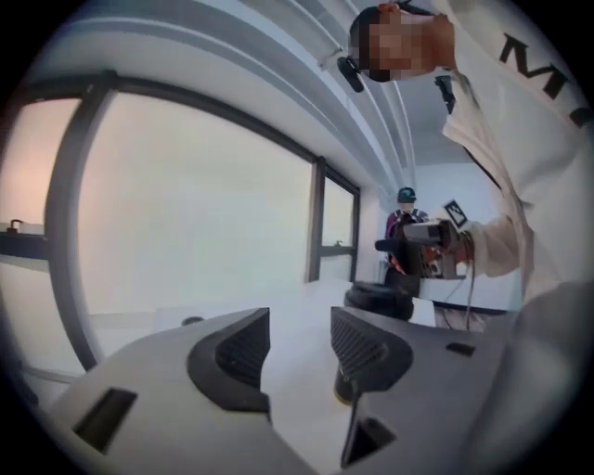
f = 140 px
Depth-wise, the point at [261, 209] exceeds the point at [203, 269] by 250 mm.
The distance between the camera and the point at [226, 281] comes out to 806 mm.
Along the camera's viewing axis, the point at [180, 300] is 610 mm out.
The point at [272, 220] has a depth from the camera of 1028 mm.
